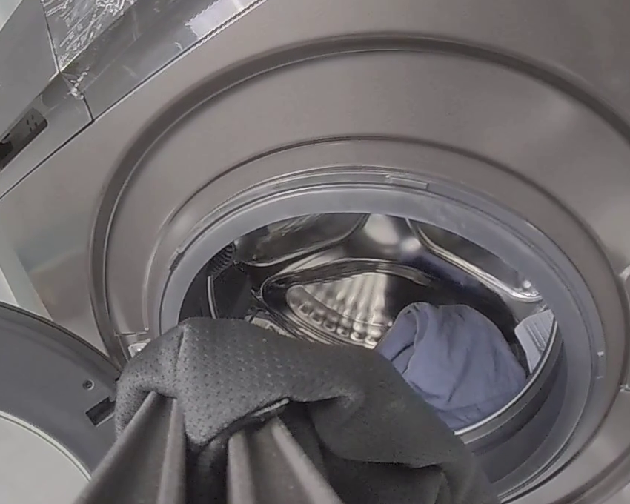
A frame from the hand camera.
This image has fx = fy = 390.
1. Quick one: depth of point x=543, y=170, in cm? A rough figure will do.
18 cm.
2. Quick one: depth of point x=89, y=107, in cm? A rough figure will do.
21 cm.
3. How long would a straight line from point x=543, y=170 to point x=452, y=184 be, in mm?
46 mm.
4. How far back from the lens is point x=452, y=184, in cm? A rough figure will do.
19 cm.
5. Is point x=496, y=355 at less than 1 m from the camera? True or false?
True.
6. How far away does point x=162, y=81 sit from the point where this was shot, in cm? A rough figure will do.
19 cm.
